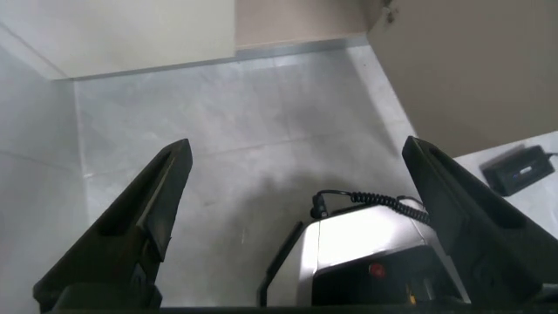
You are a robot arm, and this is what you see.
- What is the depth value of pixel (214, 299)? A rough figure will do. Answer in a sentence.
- It's 0.75 metres away.
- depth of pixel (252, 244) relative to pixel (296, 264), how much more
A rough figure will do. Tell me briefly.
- By about 0.26 metres.
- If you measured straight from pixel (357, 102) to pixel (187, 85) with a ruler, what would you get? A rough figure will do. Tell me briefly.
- Roughly 0.51 metres in a straight line.
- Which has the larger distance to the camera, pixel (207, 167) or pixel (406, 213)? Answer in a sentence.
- Pixel (207, 167) is the farther one.
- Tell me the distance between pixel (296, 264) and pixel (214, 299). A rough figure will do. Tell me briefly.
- Somewhere around 0.35 metres.
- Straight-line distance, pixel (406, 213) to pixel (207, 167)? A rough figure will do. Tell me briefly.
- 0.51 metres or so.
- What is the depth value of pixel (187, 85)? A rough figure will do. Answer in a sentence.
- That's 0.81 metres.
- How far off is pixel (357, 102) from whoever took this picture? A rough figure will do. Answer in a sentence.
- It's about 0.89 metres away.
